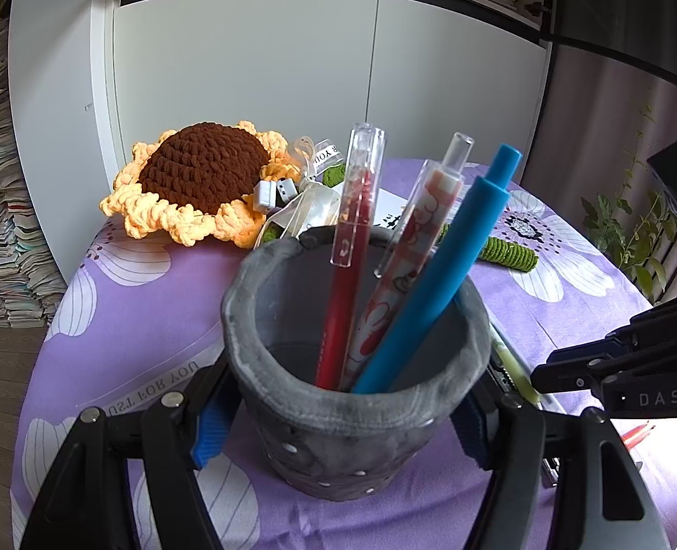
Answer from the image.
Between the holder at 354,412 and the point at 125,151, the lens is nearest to the holder at 354,412.
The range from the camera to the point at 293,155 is 282 mm.
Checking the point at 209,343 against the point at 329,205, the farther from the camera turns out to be the point at 329,205.
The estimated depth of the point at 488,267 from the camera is 255 mm.
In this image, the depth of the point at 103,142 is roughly 419 mm.
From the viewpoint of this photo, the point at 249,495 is 110 mm away.
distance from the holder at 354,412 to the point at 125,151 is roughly 672 mm
